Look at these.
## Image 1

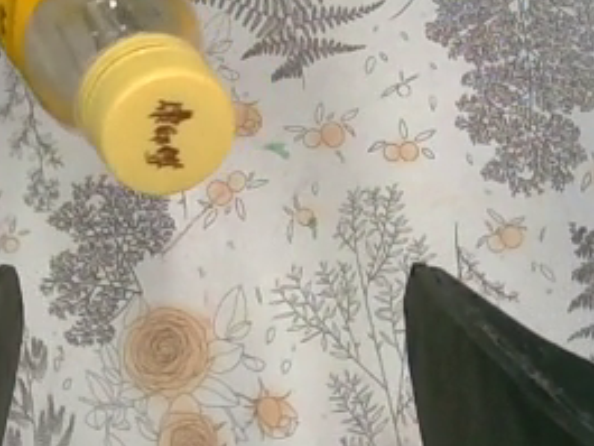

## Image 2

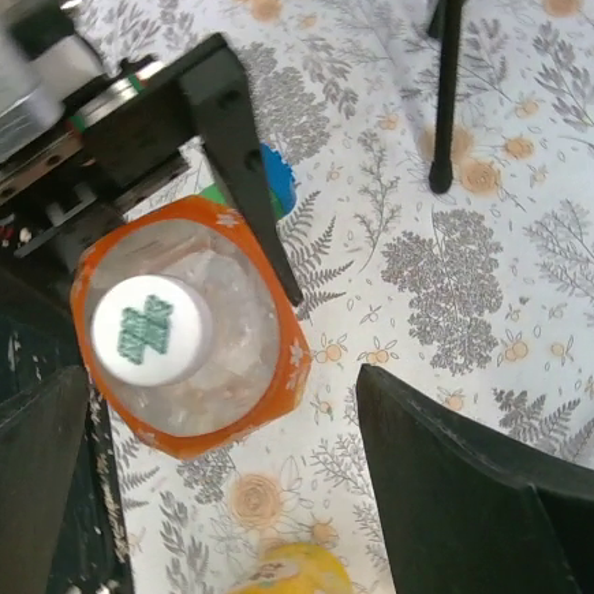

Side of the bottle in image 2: left.
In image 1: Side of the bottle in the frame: left.
